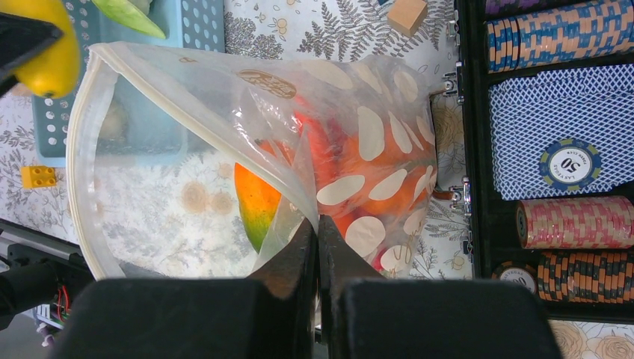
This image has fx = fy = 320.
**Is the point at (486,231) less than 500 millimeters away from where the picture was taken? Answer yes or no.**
Yes

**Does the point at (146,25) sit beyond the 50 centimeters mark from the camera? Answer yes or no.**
No

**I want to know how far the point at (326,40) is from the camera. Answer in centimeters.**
Approximately 33.1 centimeters

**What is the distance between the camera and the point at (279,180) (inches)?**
Approximately 4.9 inches

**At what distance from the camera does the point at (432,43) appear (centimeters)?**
Approximately 29.9 centimeters

